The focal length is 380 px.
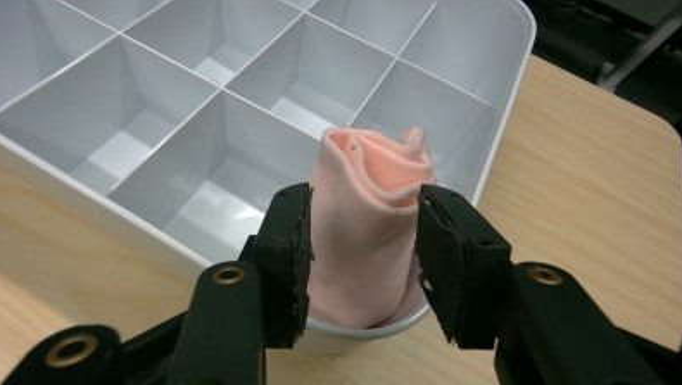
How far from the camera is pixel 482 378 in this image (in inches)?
7.44

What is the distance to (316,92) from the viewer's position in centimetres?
26.0

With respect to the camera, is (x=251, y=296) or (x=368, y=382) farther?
(x=368, y=382)

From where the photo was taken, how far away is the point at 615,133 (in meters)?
0.309

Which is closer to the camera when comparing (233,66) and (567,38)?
(233,66)

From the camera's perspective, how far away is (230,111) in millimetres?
187

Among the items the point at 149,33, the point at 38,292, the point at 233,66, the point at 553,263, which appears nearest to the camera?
the point at 38,292

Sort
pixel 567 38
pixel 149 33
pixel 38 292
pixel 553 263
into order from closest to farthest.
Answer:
pixel 38 292, pixel 149 33, pixel 553 263, pixel 567 38

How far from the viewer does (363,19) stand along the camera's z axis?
0.925ft

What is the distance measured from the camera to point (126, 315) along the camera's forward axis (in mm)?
171

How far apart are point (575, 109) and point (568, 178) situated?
0.263ft

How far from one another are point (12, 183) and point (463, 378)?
252mm

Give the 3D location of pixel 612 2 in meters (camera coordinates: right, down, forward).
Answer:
(0.892, -0.627, 1.247)

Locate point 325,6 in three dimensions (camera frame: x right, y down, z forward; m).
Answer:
(-0.010, -0.120, 0.240)

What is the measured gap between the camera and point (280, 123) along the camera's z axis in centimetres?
17.4

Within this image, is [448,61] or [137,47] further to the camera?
[448,61]

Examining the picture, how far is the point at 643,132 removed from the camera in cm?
31.7

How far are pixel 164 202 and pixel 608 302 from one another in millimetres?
257

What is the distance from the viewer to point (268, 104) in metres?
0.239

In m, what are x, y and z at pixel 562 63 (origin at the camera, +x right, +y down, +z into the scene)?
(0.815, -0.479, 1.395)

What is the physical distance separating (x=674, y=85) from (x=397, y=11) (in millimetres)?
1754

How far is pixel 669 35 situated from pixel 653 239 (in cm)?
130.0

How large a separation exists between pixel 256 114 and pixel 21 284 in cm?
13.4
